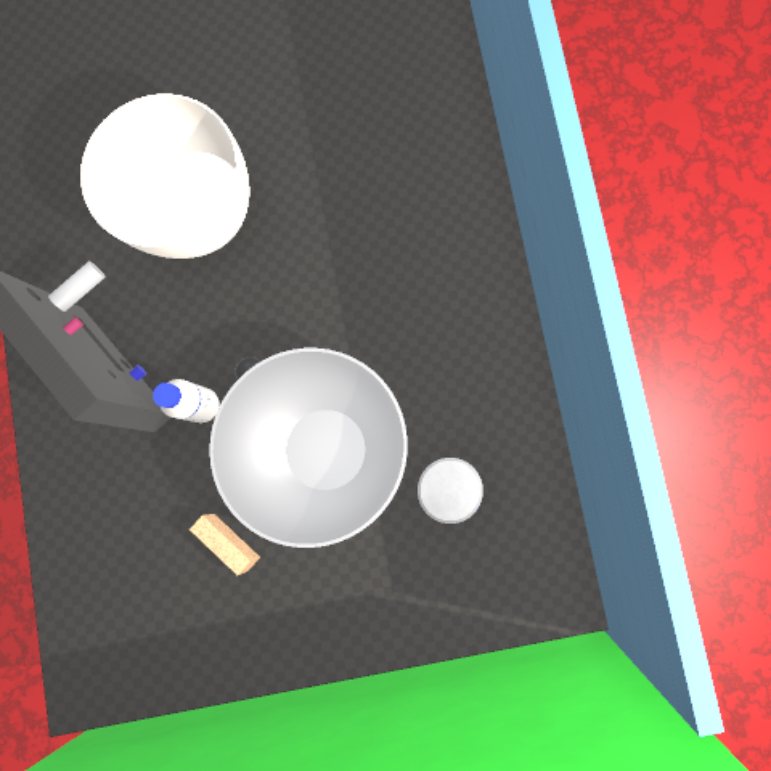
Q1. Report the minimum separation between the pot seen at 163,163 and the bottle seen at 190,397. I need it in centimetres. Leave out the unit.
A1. 16.5

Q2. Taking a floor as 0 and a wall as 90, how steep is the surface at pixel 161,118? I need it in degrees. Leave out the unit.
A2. 82

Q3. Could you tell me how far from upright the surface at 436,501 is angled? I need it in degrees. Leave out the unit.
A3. 90

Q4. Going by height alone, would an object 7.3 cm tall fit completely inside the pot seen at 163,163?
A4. yes

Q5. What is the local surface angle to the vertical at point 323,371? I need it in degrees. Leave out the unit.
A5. 30

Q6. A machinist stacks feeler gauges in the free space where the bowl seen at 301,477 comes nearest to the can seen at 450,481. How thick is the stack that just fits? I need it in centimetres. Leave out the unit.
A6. 4.0

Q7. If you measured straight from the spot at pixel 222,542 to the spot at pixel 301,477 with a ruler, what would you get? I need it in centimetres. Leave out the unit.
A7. 12.9

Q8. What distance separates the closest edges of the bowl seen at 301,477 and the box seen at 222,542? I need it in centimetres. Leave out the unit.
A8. 5.8

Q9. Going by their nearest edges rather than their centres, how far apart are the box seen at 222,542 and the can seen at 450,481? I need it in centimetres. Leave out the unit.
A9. 22.8

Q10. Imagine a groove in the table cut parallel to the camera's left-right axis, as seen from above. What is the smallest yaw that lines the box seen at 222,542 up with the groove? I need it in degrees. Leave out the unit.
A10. 42

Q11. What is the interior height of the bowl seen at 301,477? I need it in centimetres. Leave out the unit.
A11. 10.8

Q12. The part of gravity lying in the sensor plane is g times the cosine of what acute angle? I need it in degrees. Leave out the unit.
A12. 80

